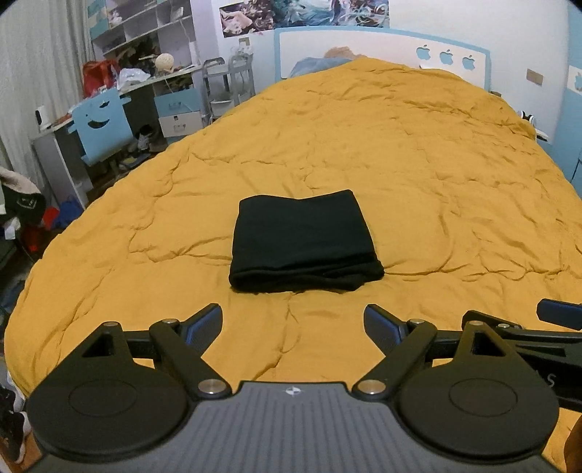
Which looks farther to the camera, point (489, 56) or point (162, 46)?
point (162, 46)

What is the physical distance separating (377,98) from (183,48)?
153.3 cm

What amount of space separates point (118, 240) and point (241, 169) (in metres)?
0.353

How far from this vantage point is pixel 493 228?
1.545ft

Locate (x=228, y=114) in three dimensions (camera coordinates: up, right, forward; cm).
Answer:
(48.9, -23.5, 95.2)

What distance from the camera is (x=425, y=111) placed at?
102.0 cm

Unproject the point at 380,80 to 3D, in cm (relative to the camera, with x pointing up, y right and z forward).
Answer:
(83.1, 46.7, 117.9)

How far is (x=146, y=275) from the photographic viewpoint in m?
0.434

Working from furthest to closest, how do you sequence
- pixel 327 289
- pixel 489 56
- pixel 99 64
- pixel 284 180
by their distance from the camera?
1. pixel 99 64
2. pixel 489 56
3. pixel 284 180
4. pixel 327 289

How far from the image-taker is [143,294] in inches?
15.45

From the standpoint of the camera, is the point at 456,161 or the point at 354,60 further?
the point at 354,60

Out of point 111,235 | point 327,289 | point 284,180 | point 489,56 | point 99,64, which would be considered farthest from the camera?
point 99,64

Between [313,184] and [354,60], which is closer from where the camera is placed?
[313,184]

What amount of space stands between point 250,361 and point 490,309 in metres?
0.353

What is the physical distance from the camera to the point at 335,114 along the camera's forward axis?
990mm

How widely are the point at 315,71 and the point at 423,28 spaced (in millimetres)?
872

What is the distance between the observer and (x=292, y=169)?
681mm

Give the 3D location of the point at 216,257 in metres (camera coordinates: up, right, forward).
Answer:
(-0.026, -0.128, 0.471)

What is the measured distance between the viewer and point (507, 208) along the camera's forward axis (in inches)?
20.13

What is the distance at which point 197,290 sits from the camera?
1.317ft

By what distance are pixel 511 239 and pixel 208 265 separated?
1.972 feet

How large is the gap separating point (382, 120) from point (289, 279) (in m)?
0.856

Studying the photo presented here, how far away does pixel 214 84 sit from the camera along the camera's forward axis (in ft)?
5.312
